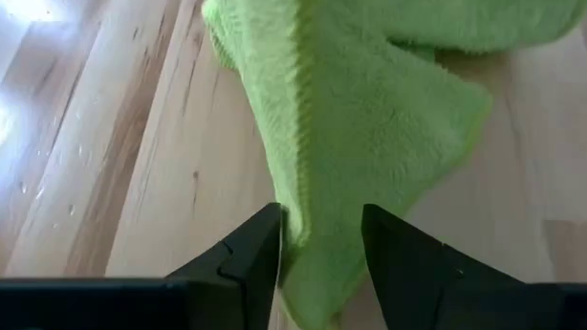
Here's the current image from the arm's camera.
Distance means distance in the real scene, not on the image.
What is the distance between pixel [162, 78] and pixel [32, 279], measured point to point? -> 13.9 cm.
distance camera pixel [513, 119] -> 14.2 cm.
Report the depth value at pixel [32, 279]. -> 3.5 cm.
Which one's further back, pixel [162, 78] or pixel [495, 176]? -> Pixel [162, 78].
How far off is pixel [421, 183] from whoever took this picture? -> 13.2 cm.
